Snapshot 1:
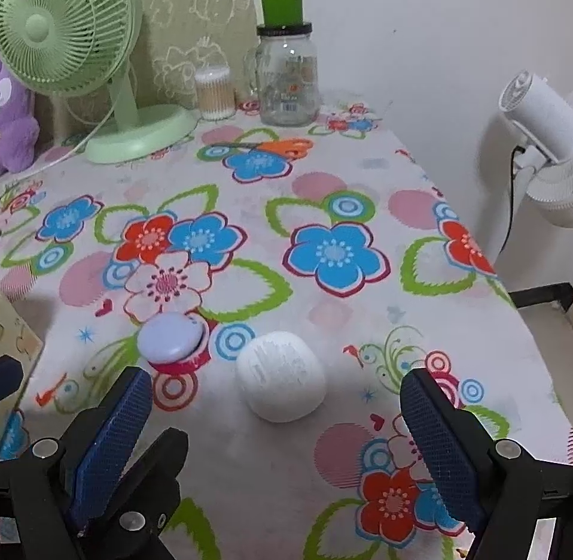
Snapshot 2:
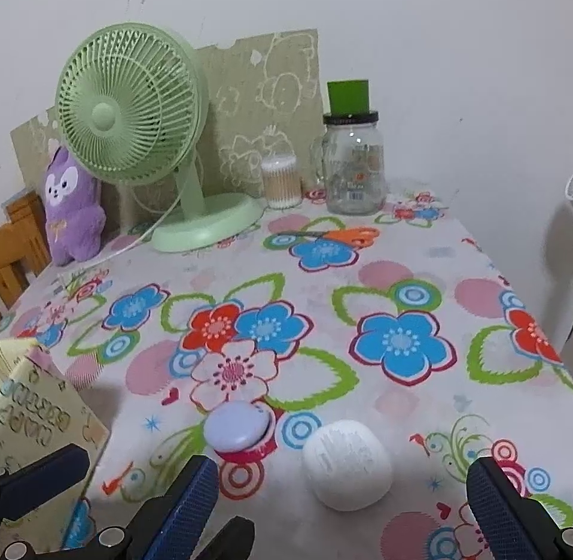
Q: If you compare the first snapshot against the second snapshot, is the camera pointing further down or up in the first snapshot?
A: down
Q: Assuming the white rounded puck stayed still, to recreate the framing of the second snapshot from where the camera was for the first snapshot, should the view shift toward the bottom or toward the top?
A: toward the top
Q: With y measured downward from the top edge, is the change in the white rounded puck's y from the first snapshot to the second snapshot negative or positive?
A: positive
